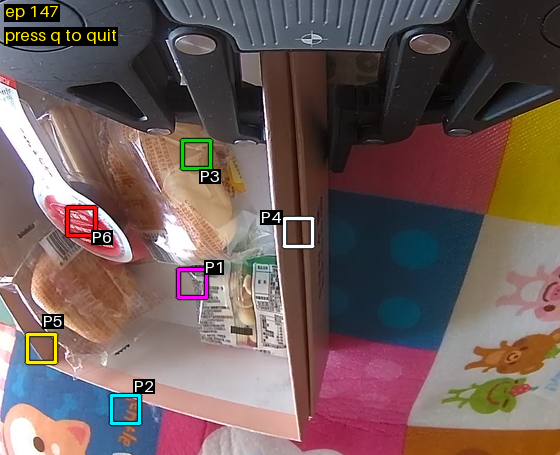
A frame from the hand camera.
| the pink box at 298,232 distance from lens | 124 millimetres |
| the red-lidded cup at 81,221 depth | 174 millimetres |
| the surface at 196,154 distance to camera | 154 millimetres |
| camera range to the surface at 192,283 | 227 millimetres |
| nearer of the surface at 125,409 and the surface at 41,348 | The surface at 41,348 |
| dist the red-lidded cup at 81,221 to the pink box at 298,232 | 113 millimetres |
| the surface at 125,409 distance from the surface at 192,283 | 171 millimetres |
